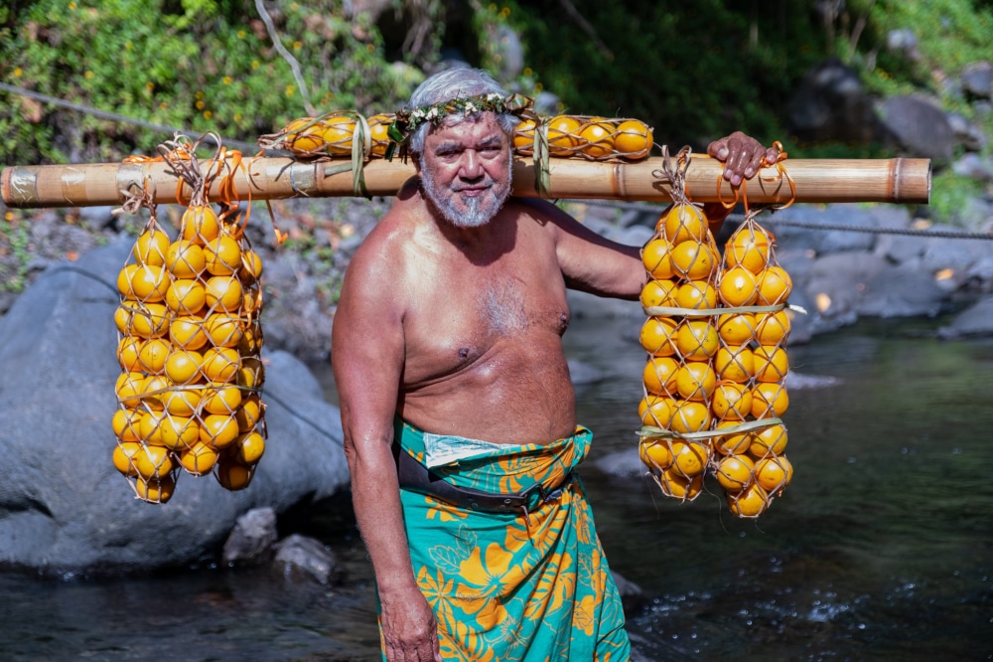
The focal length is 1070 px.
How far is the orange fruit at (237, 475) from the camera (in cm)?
340.2
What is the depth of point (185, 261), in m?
3.201
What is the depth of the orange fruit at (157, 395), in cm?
321.9
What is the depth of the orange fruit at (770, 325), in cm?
294.3
